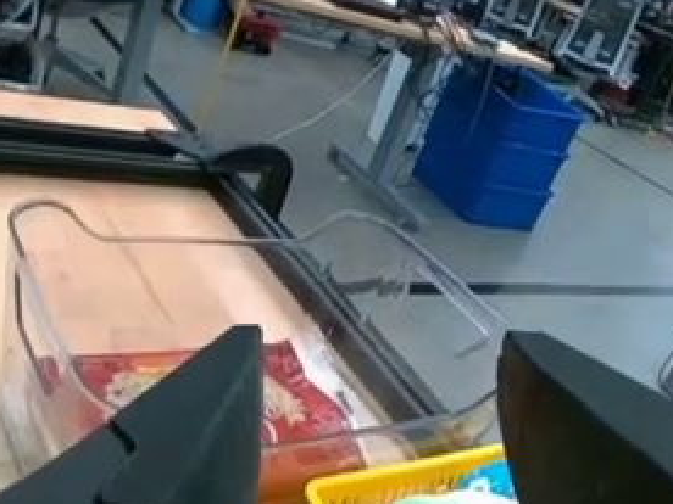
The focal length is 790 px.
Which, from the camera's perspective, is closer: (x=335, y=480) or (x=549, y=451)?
(x=549, y=451)

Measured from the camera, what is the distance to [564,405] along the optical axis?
8.5 centimetres

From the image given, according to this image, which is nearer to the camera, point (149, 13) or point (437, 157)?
point (149, 13)

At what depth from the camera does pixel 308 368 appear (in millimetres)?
544

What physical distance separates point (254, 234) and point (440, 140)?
2.90m

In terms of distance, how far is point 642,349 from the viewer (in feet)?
9.51

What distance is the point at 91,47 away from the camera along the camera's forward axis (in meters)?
3.28

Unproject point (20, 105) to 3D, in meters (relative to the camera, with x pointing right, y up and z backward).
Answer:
(-0.307, 0.142, -0.747)

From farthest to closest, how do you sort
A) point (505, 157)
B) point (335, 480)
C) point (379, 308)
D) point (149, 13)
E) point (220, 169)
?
point (505, 157) > point (149, 13) > point (220, 169) > point (379, 308) > point (335, 480)

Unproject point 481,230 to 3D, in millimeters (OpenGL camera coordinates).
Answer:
(616, 97, -3416)

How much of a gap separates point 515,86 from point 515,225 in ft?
2.00

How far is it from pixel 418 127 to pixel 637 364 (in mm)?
1407

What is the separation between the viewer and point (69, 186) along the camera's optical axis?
2.128 feet

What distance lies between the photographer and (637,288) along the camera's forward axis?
3.44 m

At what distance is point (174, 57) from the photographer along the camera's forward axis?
13.026 feet

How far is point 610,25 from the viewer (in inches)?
212.91

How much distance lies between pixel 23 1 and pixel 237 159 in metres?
1.58

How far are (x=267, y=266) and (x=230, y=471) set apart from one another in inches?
22.51

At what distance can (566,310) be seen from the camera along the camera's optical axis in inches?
117.00

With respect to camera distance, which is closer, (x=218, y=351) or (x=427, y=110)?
(x=218, y=351)

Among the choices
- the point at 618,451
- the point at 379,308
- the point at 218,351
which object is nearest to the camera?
the point at 618,451

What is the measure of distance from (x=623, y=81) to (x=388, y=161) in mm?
3072

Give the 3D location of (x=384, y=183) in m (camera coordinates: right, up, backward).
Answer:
(0.196, 0.290, -3.336)
